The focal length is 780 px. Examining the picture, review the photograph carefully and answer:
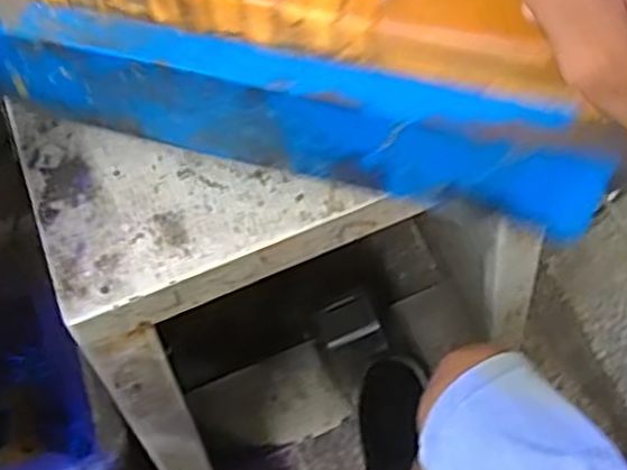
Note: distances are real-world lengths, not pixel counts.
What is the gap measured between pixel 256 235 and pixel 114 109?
100 millimetres

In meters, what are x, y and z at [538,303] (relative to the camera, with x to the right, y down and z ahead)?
(0.322, 0.096, 1.107)

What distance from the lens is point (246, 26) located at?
308 mm

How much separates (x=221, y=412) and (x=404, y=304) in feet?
0.940

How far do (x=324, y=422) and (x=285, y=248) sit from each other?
2.126 feet

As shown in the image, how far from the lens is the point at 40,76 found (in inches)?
14.70

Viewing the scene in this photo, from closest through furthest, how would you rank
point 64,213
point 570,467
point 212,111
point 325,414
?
point 212,111 → point 64,213 → point 570,467 → point 325,414

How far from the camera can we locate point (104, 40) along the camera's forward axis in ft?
1.058

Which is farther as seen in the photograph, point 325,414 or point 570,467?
point 325,414

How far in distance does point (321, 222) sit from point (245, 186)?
49mm

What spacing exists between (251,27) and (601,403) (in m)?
0.883

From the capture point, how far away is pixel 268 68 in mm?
310

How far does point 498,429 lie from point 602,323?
626 millimetres

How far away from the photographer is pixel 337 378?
3.367 ft

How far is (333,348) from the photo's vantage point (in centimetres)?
101.3

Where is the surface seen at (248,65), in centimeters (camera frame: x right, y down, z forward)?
(-2.6, -6.8, 31.3)

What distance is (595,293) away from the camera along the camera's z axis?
3.576 feet

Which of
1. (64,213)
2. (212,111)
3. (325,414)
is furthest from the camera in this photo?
(325,414)

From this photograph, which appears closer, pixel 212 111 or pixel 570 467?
pixel 212 111

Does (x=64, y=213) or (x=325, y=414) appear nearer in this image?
(x=64, y=213)

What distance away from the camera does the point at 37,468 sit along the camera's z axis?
0.717 m

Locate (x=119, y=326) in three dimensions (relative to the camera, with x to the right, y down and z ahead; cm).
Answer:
(-10.4, 4.9, 43.3)

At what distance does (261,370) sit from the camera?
1050 millimetres
